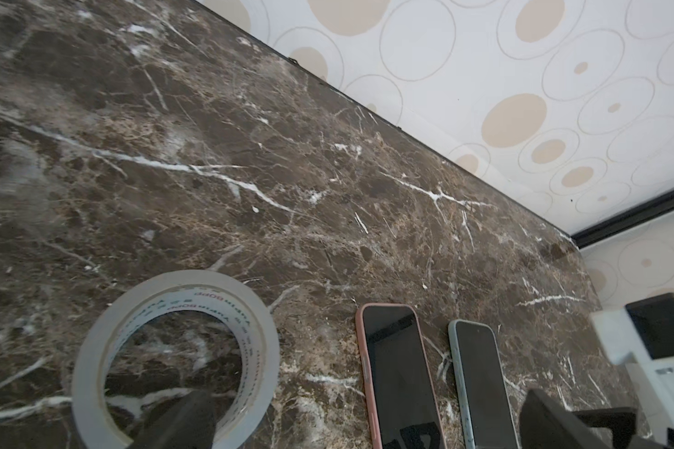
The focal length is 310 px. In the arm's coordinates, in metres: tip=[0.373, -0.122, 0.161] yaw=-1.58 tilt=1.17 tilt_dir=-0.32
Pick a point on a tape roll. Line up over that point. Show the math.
Tape roll: pixel (205, 292)
Where the gripper would land: (251, 429)
Error right in the image ≈ -0.041 m
Error up in the image ≈ 0.066 m
Image right, in the arm's axes = (cos(yaw), sin(yaw)) = (cos(-1.58), sin(-1.58)) = (-0.009, -1.000)
Image up, in the arm's axes = (-sin(yaw), cos(yaw)) = (1.000, -0.009)
Move = error right × image right + error up × image up = -0.041 × (-0.009, -1.000) + 0.066 × (1.000, -0.009) = (0.066, 0.040) m
New position = tip + move = (0.373, -0.122) + (0.066, 0.040) = (0.439, -0.082) m
Distance to move = √(0.066² + 0.040²) = 0.077 m
Lined up already (within 0.02 m)? 0.077 ≥ 0.02, so no
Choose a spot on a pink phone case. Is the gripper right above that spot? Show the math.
Pink phone case: pixel (360, 326)
Where the gripper would land: (251, 429)
Error right in the image ≈ 0.096 m
Error up in the image ≈ 0.081 m
Image right, in the arm's axes = (cos(yaw), sin(yaw)) = (cos(-1.58), sin(-1.58)) = (-0.009, -1.000)
Image up, in the arm's axes = (-sin(yaw), cos(yaw)) = (1.000, -0.009)
Move = error right × image right + error up × image up = 0.096 × (-0.009, -1.000) + 0.081 × (1.000, -0.009) = (0.080, -0.097) m
New position = tip + move = (0.373, -0.122) + (0.080, -0.097) = (0.453, -0.219) m
Distance to move = √(0.080² + (-0.097)²) = 0.126 m
Lined up (within 0.02 m)? 0.126 ≥ 0.02, so no
